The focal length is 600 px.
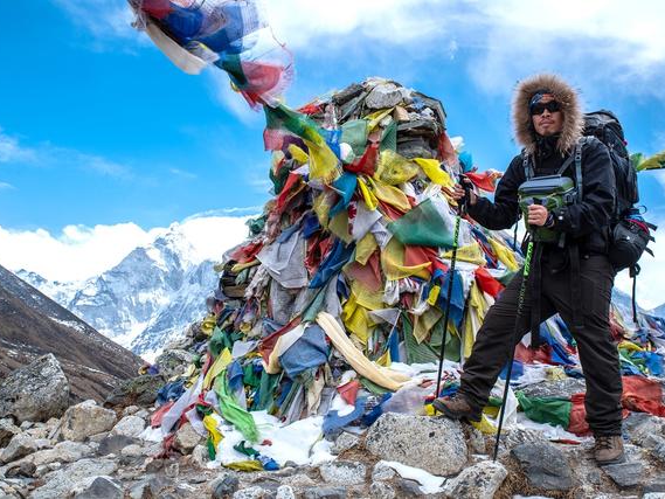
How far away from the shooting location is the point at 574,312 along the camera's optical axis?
15.2 feet

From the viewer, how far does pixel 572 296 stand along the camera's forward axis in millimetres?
4625

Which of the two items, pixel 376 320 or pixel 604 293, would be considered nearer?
pixel 604 293

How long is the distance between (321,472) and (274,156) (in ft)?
19.9

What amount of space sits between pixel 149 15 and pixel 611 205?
3942 mm

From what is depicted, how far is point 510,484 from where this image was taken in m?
4.47

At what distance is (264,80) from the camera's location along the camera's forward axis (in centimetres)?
551

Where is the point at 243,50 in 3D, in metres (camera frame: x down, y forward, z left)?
(-1.75, 5.32, 0.78)

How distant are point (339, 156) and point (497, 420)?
133 inches

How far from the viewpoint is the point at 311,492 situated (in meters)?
4.54

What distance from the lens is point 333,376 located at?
23.5 feet

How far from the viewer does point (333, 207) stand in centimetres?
784

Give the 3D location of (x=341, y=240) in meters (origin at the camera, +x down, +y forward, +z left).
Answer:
(-0.12, 8.04, -0.12)

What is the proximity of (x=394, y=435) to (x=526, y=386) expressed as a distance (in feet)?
7.05

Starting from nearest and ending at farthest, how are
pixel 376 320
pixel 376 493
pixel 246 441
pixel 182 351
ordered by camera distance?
pixel 376 493 < pixel 246 441 < pixel 376 320 < pixel 182 351

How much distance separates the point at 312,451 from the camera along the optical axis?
6.00 m

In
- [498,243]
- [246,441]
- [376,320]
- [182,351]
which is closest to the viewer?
[246,441]

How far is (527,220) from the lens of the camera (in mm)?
4569

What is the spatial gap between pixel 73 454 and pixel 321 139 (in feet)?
16.1

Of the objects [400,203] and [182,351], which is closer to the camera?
[400,203]

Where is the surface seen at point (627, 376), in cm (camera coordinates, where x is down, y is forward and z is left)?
(139, 654, -320)

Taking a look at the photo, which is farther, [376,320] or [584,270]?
[376,320]

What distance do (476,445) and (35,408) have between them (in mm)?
8698
